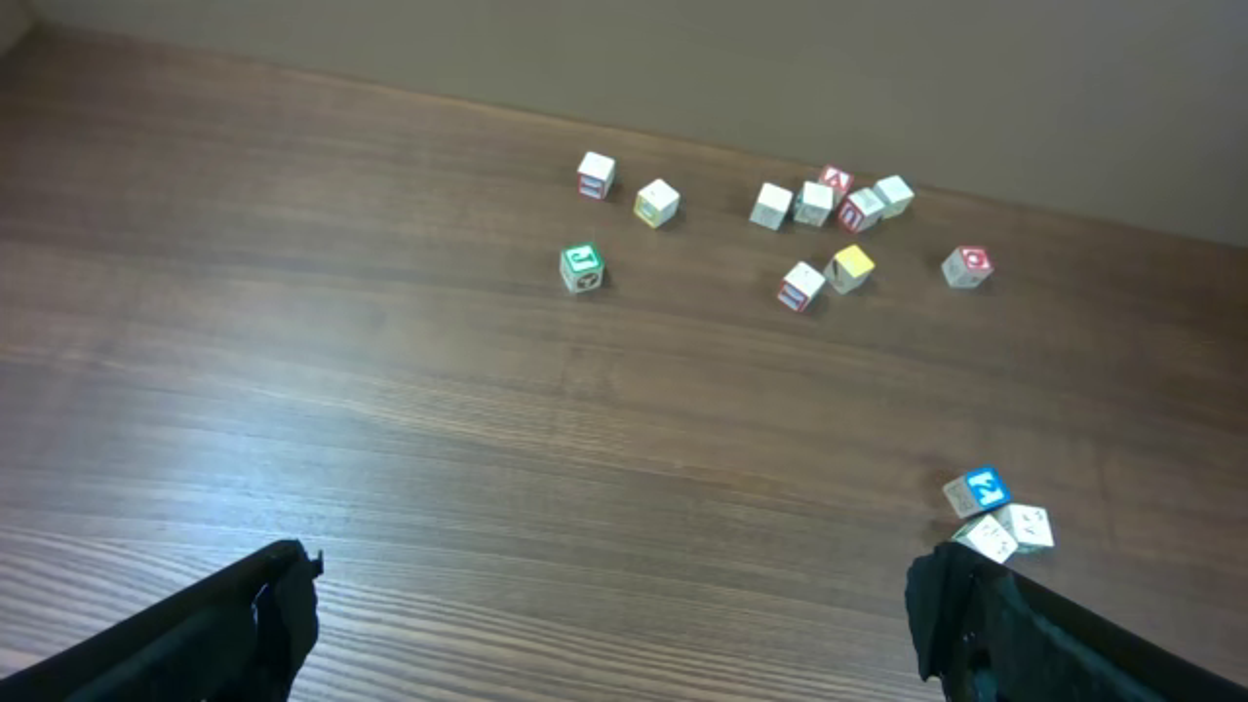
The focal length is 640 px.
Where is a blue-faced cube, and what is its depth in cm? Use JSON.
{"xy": [989, 533], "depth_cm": 48.0}
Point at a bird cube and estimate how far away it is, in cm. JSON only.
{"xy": [977, 494], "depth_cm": 49.5}
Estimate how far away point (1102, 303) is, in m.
0.66
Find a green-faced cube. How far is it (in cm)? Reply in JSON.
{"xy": [582, 266], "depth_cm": 55.9}
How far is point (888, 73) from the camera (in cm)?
60.0
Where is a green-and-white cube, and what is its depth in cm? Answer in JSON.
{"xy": [1024, 519], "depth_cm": 49.1}
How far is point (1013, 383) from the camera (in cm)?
59.1
